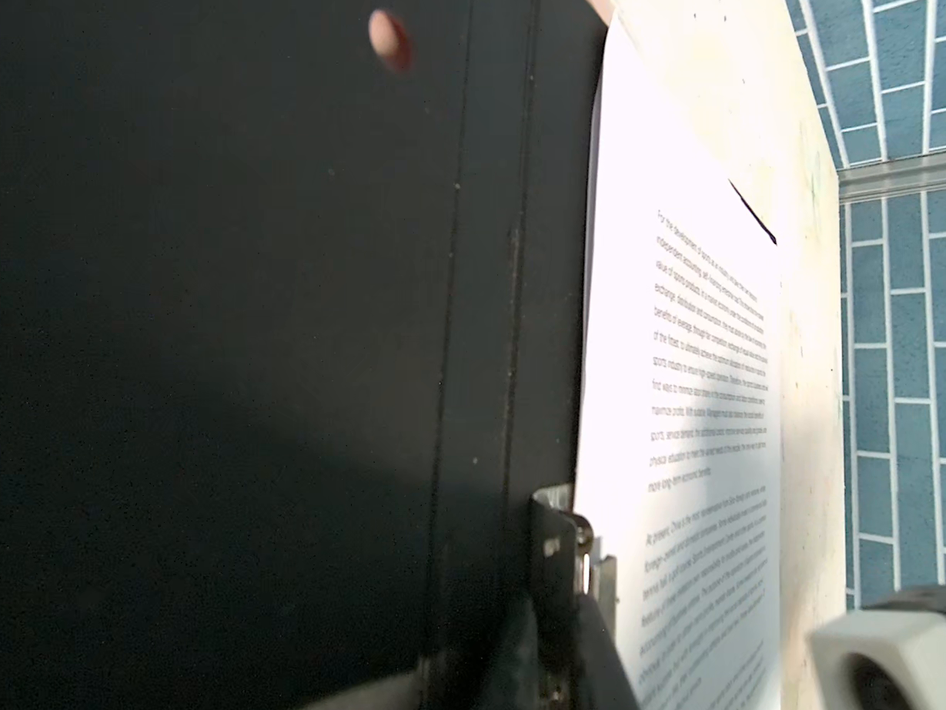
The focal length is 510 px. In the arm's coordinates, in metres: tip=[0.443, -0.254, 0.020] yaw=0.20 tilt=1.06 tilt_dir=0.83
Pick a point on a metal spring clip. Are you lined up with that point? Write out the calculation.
Metal spring clip: pixel (572, 536)
Where the gripper would land, going straight down: (543, 615)
Error right in the picture: about -0.001 m
Error up in the picture: about 0.015 m
Picture right, in the arm's axes = (cos(yaw), sin(yaw)) = (cos(0.20), sin(0.20)) = (0.980, 0.199)
Picture up, in the arm's axes = (-sin(yaw), cos(yaw)) = (-0.199, 0.980)
Move = error right * picture right + error up * picture up = -0.001 * (0.980, 0.199) + 0.015 * (-0.199, 0.980) = (-0.004, 0.015) m
Target = tip + move = (0.443, -0.254) + (-0.004, 0.015) = (0.439, -0.239) m
Length of the move = sqrt((-0.004)^2 + 0.015^2) = 0.016 m
Lined up (within 0.02 m)? 0.016 < 0.02, so yes
